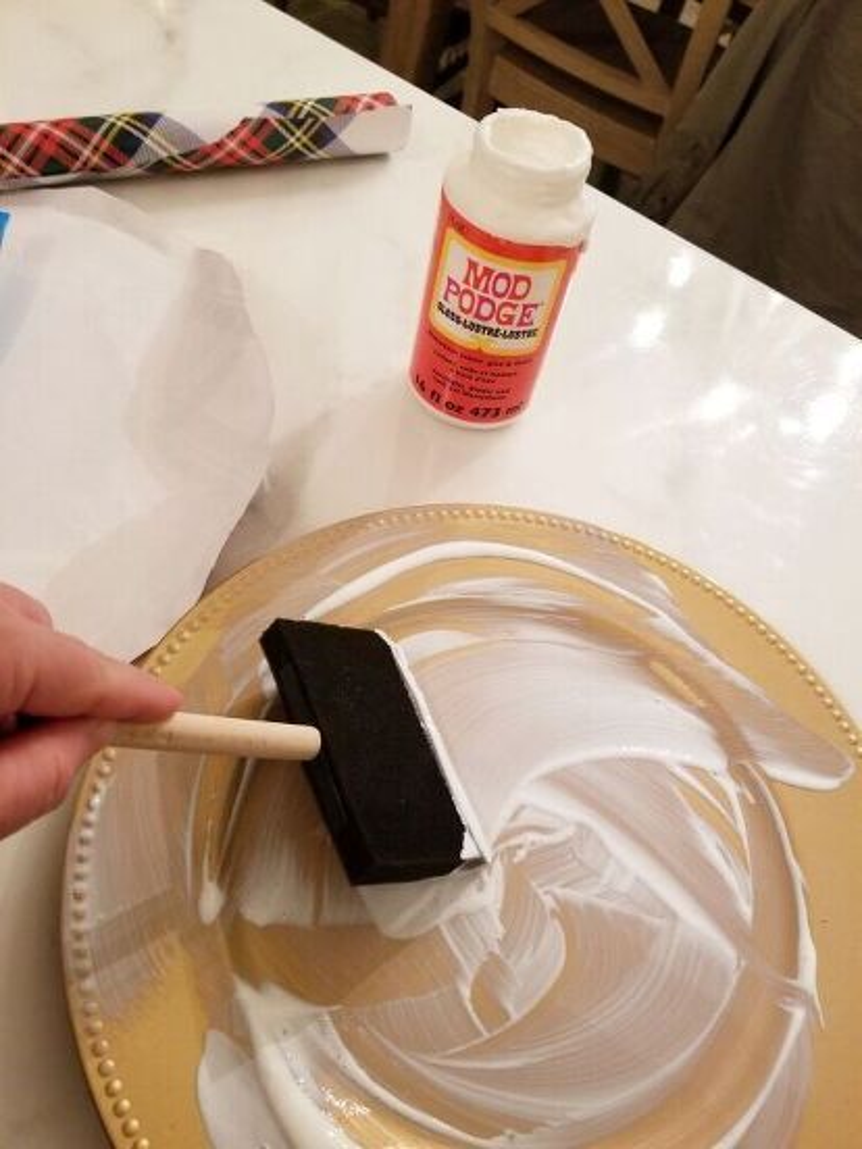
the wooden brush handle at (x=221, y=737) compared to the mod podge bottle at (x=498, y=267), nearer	the wooden brush handle
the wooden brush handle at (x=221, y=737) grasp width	1.1 cm
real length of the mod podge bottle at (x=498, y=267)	13.6 cm
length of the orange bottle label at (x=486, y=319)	8.2 cm
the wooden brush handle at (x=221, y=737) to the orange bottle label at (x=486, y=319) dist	25.4 cm
